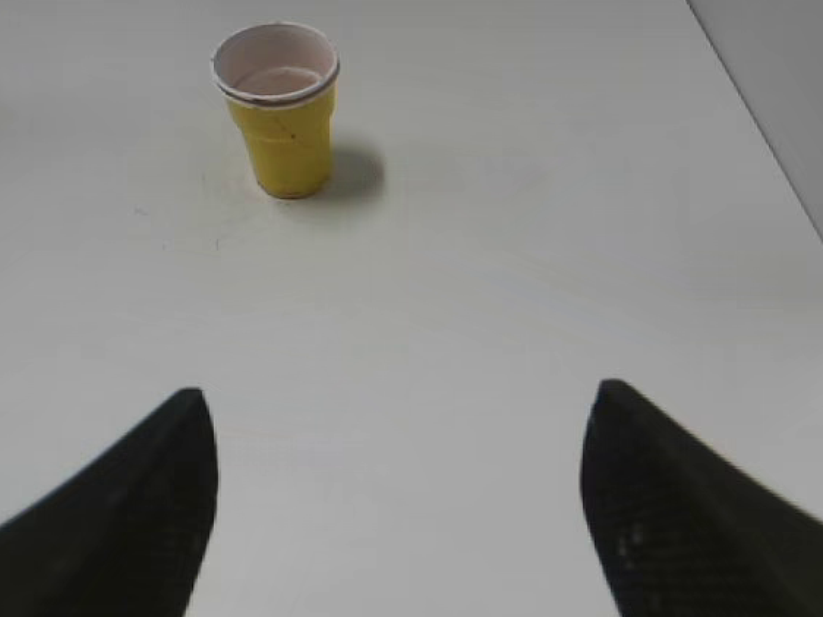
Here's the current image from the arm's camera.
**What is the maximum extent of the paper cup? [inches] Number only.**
3.9

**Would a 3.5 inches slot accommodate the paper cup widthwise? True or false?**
true

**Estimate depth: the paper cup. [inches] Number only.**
15.0

